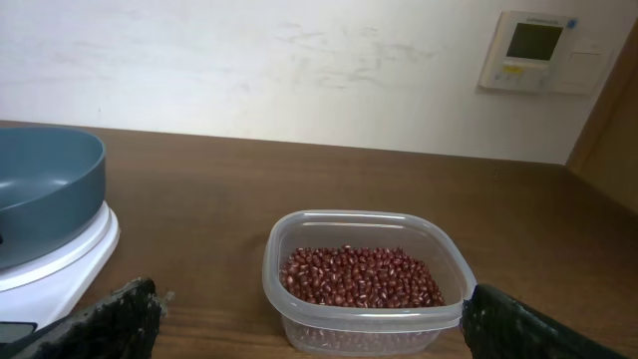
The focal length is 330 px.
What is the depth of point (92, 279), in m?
0.29
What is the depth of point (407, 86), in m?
0.58
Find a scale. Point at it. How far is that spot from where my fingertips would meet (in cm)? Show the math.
Where the fingertips would meet: at (315, 298), depth ≈ 9.5 cm
Scale: at (45, 283), depth ≈ 26.2 cm
Ahead = object depth − fingertip depth = 26.2 − 9.5 = 16.7 cm
Right of the fingertips ≈ -22.1 cm
Down from the fingertips ≈ 5.0 cm
Straight-line distance = √(ahead² + right² + down²) = √(16.7² + (-22.1)² + 5.0²) = 28.1 cm
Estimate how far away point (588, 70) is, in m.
0.58
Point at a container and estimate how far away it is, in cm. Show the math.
Position in the image: (335, 330)
Opposite edges: (263, 283), (475, 283)
Span in the image = 475 − 263 = 212 px
Actual span ≈ 15.7 cm
Distance = focal length × actual span / span in the image = 330 × 15.7 / 212 = 24.4 cm
